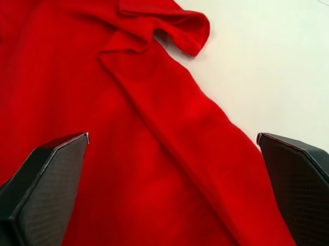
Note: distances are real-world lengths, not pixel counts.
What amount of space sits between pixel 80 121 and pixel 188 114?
0.243ft

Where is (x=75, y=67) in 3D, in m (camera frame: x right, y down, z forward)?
(-0.071, -0.045, 0.187)

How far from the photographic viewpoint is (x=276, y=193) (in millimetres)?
88

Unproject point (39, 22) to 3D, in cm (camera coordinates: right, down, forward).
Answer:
(-11.1, -8.9, 20.5)

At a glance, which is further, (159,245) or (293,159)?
(159,245)

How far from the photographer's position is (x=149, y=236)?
0.123m

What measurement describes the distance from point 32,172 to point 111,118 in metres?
0.104

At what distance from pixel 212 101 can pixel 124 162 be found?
76 mm

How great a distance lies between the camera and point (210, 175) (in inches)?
5.47

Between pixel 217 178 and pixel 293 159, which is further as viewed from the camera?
pixel 217 178

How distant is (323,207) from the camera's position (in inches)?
2.50

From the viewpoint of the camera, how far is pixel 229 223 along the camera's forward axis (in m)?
0.123

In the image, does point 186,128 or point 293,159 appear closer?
point 293,159

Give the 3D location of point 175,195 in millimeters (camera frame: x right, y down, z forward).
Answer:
(6, 42, 138)

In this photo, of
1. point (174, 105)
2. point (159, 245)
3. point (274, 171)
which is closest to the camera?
point (274, 171)

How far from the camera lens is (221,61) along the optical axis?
21.4 centimetres

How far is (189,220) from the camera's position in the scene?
0.131m

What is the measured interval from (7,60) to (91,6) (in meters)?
0.088

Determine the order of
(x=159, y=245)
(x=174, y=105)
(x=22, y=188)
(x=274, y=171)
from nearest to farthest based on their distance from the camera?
(x=22, y=188), (x=274, y=171), (x=159, y=245), (x=174, y=105)

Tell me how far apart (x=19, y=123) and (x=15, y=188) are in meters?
0.120

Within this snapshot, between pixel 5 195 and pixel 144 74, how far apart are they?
14.1cm

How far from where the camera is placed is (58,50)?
0.194m

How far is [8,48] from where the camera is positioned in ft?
0.639
